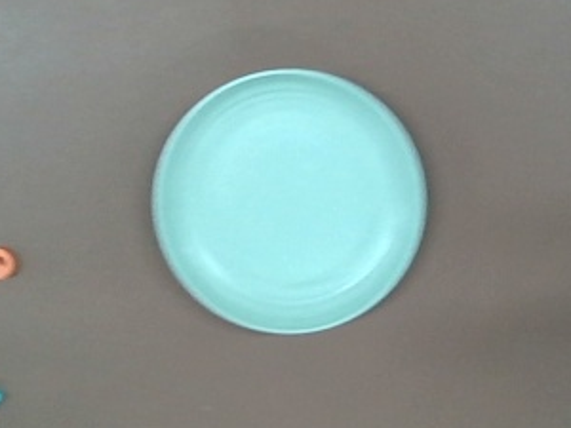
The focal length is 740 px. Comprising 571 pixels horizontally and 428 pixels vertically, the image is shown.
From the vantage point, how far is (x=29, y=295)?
0.596 metres

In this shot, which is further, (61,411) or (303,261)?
(61,411)

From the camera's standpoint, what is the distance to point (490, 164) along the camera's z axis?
55.9 cm

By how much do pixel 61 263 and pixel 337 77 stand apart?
26.1 centimetres

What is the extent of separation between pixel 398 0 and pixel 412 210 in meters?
0.154

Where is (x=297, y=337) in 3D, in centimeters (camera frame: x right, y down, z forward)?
(1.0, 10.0, 59.0)

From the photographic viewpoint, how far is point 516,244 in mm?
568

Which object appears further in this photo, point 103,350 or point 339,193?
point 103,350

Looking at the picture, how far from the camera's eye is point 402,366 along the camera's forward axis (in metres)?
0.590

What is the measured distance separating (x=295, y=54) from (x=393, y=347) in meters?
0.242

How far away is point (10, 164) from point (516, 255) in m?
0.400

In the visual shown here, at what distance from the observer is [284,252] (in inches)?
22.52

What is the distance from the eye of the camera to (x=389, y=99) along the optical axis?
55.5cm

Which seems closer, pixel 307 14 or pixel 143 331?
pixel 307 14

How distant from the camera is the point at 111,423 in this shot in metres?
0.611

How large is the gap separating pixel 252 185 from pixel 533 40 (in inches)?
9.28

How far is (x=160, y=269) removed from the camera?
58.6cm

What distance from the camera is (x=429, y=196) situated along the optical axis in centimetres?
56.5

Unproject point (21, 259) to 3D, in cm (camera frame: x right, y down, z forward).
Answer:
(-20.8, 3.7, 59.0)

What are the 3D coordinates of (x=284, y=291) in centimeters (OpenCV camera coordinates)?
(0.0, 6.1, 57.5)

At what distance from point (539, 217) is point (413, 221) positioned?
0.335 ft
